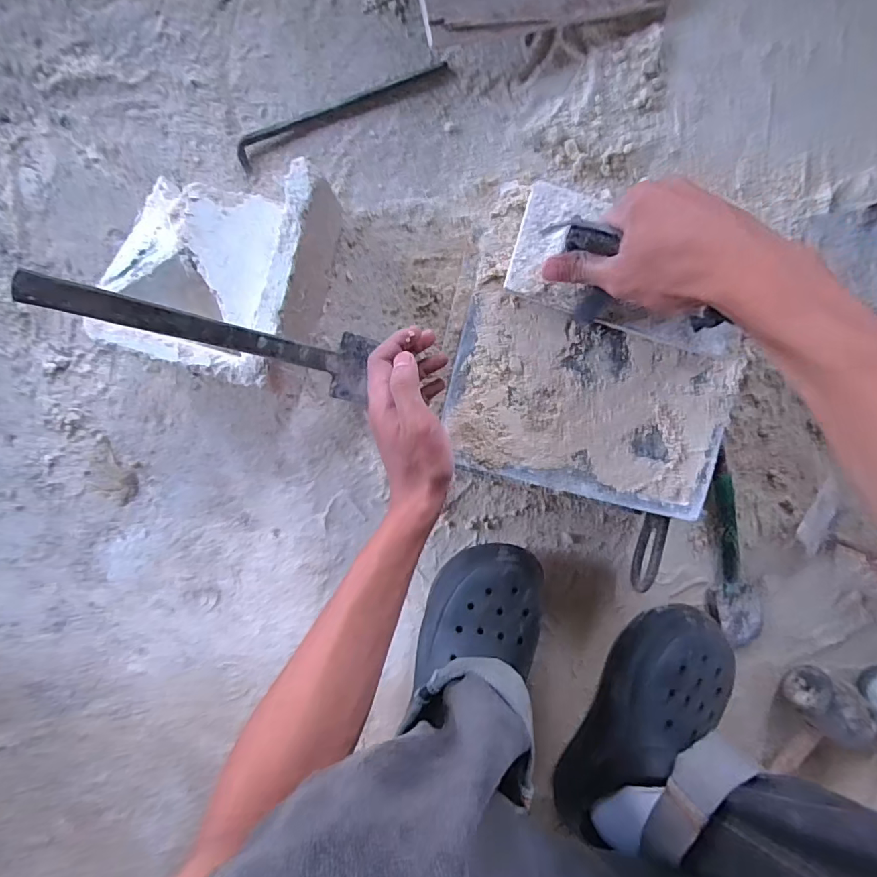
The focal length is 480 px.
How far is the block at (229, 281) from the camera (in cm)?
45.8
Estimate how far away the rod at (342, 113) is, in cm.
48.2
